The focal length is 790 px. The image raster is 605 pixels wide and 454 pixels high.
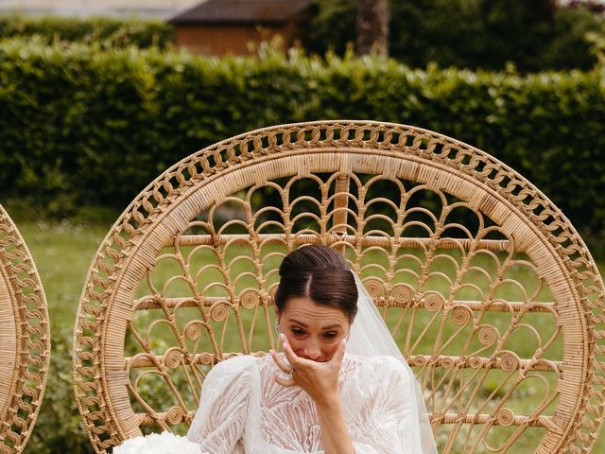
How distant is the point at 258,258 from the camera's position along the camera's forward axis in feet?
8.33

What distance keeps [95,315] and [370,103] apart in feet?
17.2

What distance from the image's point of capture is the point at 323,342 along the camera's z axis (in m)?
2.10

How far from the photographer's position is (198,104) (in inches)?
290

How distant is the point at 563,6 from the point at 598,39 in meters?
3.32

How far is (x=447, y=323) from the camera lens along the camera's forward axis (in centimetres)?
543

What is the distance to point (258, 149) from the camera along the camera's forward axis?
97.4 inches

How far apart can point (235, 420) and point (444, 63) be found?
1131 cm

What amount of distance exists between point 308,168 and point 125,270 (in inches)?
25.7

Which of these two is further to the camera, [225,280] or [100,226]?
[100,226]

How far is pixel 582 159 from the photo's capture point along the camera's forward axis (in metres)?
7.07

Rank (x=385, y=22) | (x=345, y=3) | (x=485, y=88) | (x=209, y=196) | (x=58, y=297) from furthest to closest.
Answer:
(x=345, y=3) > (x=385, y=22) > (x=485, y=88) > (x=58, y=297) > (x=209, y=196)

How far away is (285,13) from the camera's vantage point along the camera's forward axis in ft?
47.6

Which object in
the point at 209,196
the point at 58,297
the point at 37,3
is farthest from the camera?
the point at 37,3

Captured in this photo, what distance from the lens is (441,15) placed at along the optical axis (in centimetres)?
1277

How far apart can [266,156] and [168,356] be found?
689 mm

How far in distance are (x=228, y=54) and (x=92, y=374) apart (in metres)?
5.72

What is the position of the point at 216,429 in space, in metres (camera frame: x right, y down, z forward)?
(-0.24, 0.56, 2.19)

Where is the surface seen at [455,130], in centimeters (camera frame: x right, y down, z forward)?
(138, -88, 712)

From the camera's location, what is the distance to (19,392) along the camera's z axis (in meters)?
2.19

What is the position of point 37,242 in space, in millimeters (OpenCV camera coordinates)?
(-2341, 138, 6941)

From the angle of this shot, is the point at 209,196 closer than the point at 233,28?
Yes

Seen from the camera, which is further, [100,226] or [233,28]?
[233,28]
